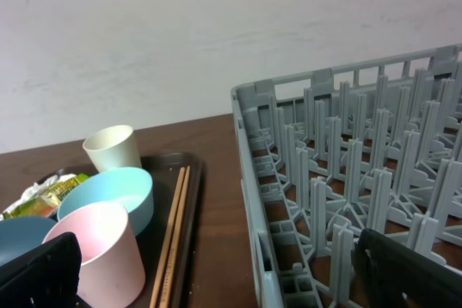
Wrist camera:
Q1. what sideways move puts the gripper in line with the pink cup at 104,253 (centimeters)?
A1. Left by 8.4 cm.

Q2. Need depth of the pink cup at 104,253 from the camera. Give it in centimeters.
A2. 21.4 cm.

